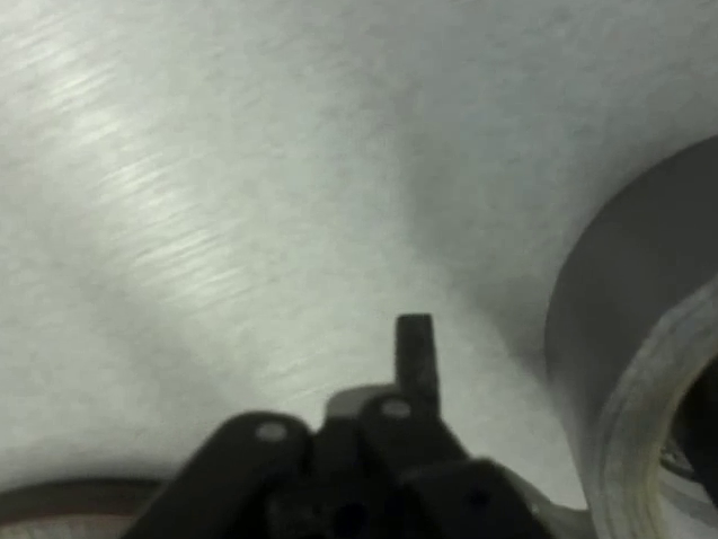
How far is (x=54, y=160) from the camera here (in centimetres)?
18.5

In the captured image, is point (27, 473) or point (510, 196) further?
point (27, 473)

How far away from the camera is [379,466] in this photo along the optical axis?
0.373 feet

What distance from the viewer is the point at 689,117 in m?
0.17

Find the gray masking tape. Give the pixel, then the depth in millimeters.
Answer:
[670,247], 158 millimeters

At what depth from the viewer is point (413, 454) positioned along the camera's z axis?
11.3 cm

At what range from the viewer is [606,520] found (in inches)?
6.49

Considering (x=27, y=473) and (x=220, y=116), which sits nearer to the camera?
(x=220, y=116)

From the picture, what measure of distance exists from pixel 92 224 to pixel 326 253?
0.05 meters

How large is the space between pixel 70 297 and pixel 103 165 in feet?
0.12

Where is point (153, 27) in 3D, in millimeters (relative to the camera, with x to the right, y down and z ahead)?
(-42, -50, 172)

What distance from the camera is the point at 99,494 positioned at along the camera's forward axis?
221 mm

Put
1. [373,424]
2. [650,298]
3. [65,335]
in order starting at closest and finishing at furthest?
[373,424], [650,298], [65,335]

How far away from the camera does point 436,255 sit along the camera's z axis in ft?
0.63

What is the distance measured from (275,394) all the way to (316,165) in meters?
0.06

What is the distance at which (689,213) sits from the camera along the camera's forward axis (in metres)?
0.16

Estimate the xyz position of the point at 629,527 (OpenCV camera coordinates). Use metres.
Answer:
(0.054, 0.051, 0.164)

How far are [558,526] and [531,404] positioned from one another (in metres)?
0.04
